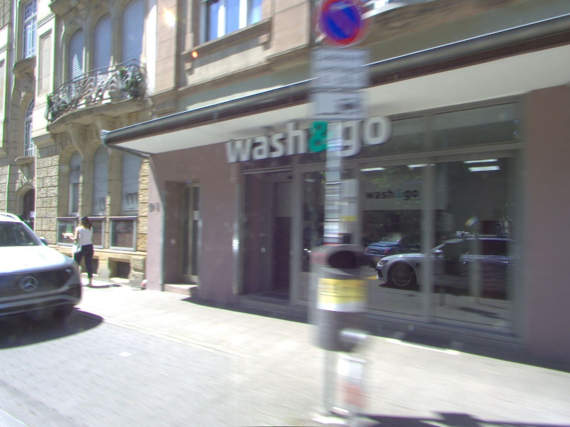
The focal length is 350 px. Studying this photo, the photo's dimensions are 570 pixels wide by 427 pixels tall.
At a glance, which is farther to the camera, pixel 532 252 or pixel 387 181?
pixel 387 181

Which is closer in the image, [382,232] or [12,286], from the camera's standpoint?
[12,286]

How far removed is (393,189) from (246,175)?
479cm

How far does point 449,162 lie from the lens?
15.4ft

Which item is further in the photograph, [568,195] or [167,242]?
[167,242]

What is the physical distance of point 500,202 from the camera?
167 inches

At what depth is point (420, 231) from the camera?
933 cm

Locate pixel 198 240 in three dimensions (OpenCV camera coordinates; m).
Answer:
(-1.76, 0.52, 7.05)

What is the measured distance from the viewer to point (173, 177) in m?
7.56

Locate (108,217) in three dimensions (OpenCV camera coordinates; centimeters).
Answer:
(-462, 10, 911)

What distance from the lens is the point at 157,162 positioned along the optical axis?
25.9 feet

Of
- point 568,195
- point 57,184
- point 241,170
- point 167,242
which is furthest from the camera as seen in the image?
point 57,184

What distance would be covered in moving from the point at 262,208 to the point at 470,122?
396 cm

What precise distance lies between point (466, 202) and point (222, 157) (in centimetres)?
780

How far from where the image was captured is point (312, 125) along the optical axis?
9.22 feet

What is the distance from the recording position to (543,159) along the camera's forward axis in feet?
13.3

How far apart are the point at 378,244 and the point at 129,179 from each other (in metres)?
6.58

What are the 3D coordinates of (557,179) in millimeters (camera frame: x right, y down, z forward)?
(3038, -365, 3955)

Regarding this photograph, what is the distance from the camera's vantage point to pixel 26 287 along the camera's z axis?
4.87 metres

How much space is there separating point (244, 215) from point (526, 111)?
4.84 meters

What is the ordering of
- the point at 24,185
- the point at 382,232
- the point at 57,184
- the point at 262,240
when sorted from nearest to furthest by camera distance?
1. the point at 262,240
2. the point at 382,232
3. the point at 57,184
4. the point at 24,185

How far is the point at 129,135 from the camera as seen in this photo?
672cm

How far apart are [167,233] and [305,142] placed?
4.49 m
